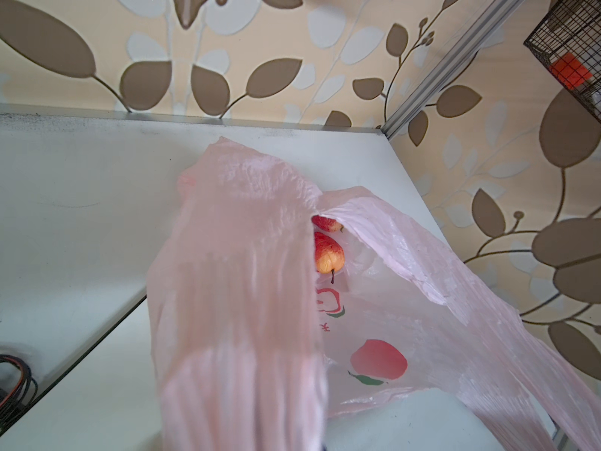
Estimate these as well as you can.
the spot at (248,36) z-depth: 394 mm
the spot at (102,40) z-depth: 315 mm
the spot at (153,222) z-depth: 333 mm
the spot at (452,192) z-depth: 689 mm
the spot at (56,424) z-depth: 204 mm
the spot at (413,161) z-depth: 759 mm
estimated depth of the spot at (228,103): 482 mm
